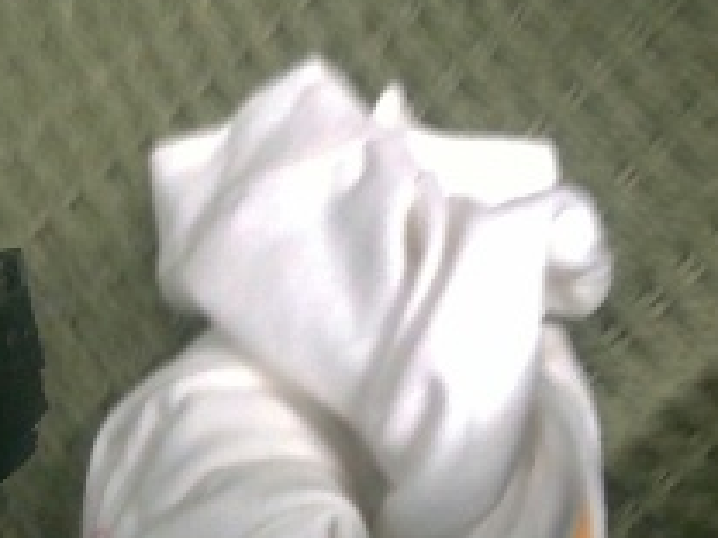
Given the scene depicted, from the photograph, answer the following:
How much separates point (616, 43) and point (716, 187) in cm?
4.7

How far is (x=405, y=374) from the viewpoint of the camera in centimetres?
12.2

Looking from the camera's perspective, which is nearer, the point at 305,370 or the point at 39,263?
the point at 305,370

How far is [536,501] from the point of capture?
0.123 meters

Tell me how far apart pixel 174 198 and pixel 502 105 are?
3.53 inches

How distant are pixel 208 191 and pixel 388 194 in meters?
0.052

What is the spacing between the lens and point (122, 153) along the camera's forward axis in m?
0.203

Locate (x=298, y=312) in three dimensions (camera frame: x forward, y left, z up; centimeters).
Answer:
(14.1, 1.2, -0.8)

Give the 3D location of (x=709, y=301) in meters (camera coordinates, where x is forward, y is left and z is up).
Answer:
(0.188, -0.087, -0.008)

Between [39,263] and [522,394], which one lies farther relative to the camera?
[39,263]

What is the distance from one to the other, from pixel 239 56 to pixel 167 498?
12.6 centimetres

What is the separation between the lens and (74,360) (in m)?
0.192

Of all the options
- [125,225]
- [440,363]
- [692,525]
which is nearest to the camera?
[440,363]

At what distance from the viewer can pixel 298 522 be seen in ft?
0.394

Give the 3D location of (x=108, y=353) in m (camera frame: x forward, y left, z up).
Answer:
(0.192, 0.065, -0.022)

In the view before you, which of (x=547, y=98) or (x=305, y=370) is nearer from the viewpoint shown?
(x=305, y=370)

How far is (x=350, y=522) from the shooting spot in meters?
0.122

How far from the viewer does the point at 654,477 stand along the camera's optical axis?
0.593 ft

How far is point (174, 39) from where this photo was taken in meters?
0.209

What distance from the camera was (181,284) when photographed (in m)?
0.161

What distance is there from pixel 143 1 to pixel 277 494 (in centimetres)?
15.3

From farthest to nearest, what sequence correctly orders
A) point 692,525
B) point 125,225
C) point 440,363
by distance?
point 125,225
point 692,525
point 440,363

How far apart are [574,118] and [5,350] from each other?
0.160 metres
